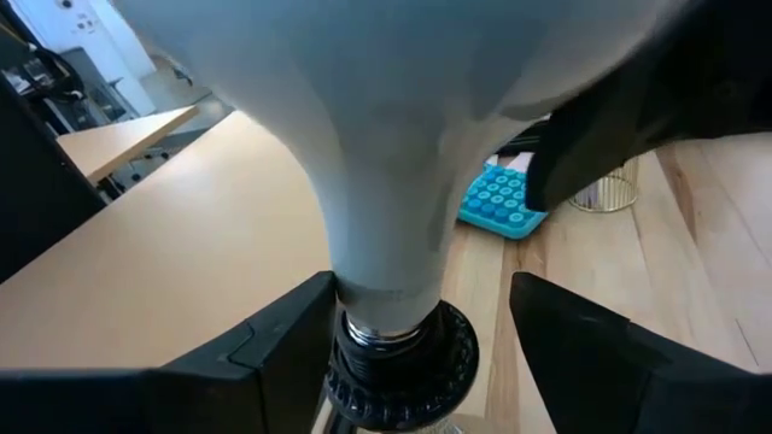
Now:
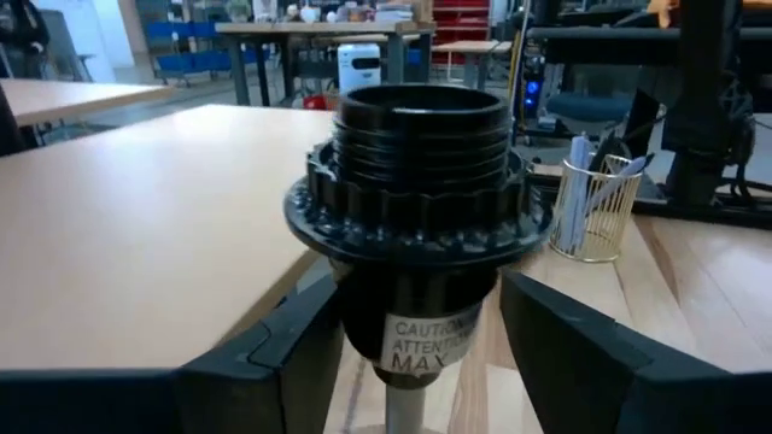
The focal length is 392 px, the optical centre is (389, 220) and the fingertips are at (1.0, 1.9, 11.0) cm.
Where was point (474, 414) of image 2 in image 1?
[506, 385]
